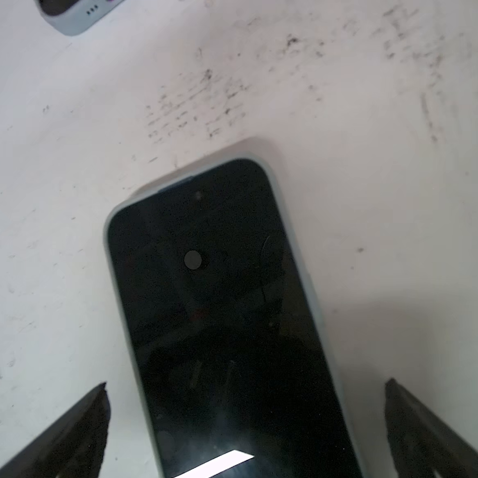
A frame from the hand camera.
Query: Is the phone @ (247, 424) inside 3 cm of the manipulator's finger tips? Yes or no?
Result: Yes
